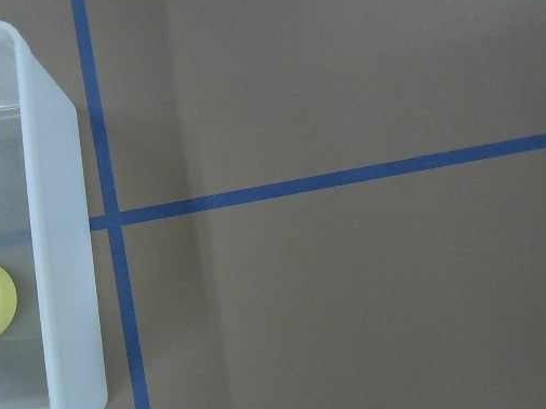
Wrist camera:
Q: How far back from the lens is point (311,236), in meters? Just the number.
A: 0.350
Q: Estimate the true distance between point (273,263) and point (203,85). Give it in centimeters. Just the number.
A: 13.6
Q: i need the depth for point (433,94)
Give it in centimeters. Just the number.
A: 36.4
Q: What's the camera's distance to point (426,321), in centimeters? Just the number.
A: 34.6
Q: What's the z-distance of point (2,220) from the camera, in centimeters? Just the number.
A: 34.6
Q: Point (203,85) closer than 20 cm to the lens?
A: No.
